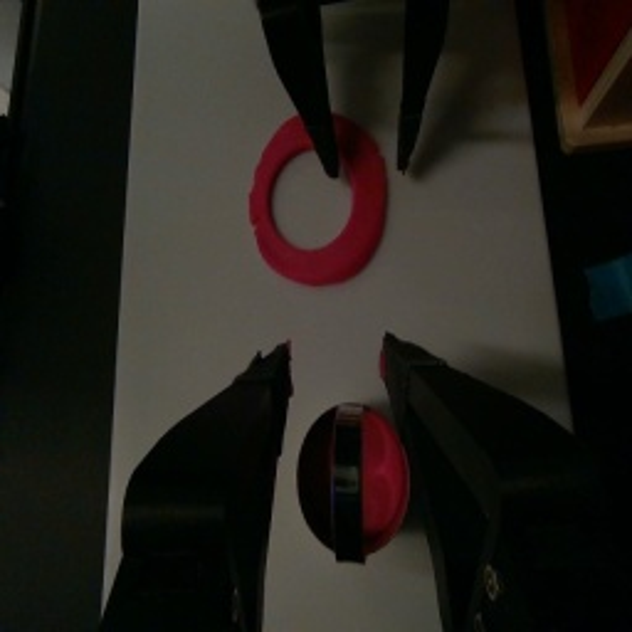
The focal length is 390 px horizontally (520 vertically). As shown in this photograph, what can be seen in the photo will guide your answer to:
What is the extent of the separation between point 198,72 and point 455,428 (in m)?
0.259

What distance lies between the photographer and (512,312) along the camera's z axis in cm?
21.2

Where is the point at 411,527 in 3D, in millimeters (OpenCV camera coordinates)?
(51, 82, 201)

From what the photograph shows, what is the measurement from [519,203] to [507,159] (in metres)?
0.022

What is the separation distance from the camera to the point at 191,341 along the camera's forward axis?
234 mm

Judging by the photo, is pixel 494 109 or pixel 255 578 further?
pixel 494 109

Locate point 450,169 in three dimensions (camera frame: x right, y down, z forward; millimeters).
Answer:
(82, -67, 231)

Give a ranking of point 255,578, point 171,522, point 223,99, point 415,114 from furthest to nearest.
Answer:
point 223,99
point 415,114
point 255,578
point 171,522

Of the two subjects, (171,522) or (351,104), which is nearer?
(171,522)

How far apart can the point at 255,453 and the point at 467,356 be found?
15.4cm

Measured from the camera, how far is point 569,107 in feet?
0.743

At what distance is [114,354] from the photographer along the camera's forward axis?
0.240 metres

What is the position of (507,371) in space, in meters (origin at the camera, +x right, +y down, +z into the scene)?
(0.105, 0.022, 0.207)

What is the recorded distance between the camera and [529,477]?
0.231ft

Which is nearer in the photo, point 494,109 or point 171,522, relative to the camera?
point 171,522

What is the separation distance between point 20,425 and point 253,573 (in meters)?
0.220

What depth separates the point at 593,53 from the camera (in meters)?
0.216

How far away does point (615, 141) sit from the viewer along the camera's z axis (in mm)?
220

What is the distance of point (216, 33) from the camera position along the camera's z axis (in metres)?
0.272

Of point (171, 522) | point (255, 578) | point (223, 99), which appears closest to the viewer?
point (171, 522)

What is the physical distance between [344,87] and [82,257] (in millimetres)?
192

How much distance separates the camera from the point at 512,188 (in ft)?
0.736

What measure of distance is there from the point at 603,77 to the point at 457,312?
12.3 cm
